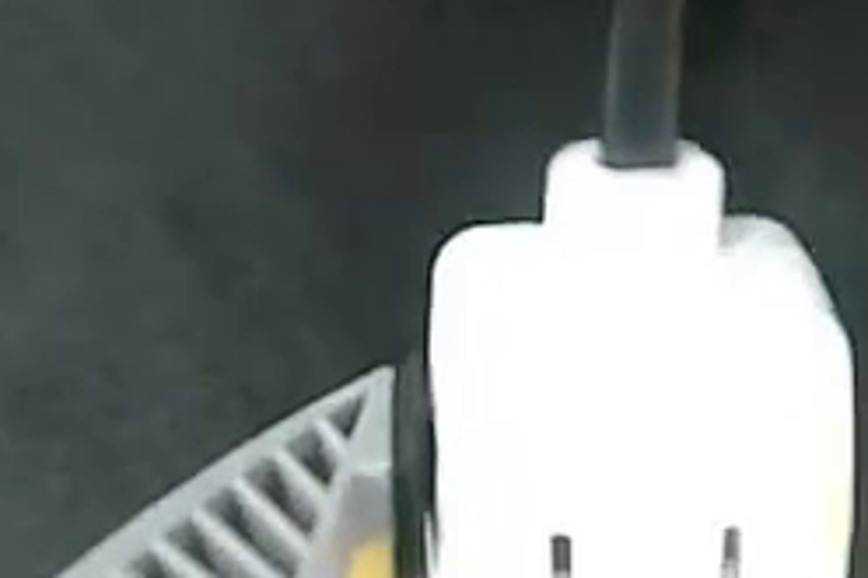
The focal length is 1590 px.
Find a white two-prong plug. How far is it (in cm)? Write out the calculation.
Location: (638, 352)
Opposite edges: (436, 508), (849, 513)
Span in the image = sqrt((849 - 436)**2 + (513 - 508)**2) = 413 px
Real span ~ 3.0 cm
Depth = focal length * real span / span in the image = 1590 * 3.0 / 413 = 11.5 cm
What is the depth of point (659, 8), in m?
0.11
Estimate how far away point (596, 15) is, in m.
0.12
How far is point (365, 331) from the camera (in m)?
0.13
